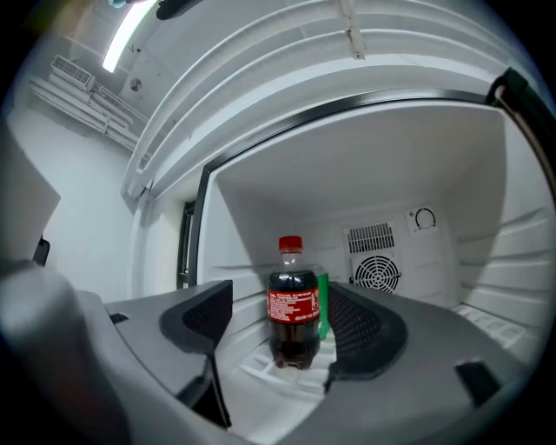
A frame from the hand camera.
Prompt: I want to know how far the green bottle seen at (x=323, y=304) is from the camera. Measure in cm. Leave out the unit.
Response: 16.5

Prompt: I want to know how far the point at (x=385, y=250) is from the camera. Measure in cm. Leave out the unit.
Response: 20.1

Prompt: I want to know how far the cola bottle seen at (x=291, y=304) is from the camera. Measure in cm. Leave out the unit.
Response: 11.8

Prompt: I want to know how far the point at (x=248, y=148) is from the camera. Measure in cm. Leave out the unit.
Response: 12.1

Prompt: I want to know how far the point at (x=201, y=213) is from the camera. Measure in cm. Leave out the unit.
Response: 13.4

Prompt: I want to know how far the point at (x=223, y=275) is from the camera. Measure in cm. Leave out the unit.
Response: 13.2

